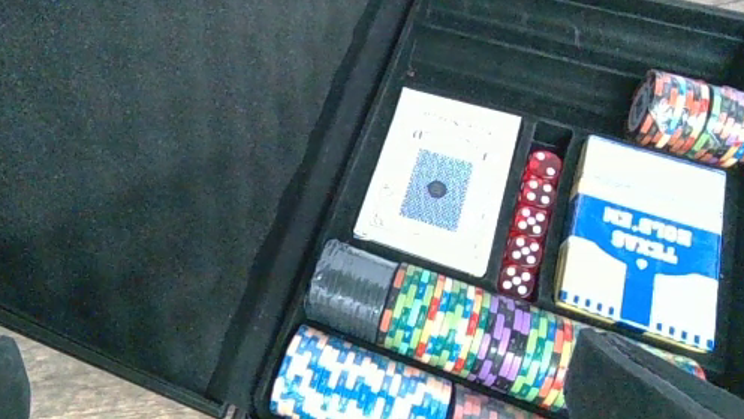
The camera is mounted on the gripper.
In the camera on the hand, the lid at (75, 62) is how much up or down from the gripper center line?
2.4 cm up.
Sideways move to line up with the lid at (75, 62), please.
6.6 cm to the left.
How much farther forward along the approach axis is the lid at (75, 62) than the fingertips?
9.9 cm.
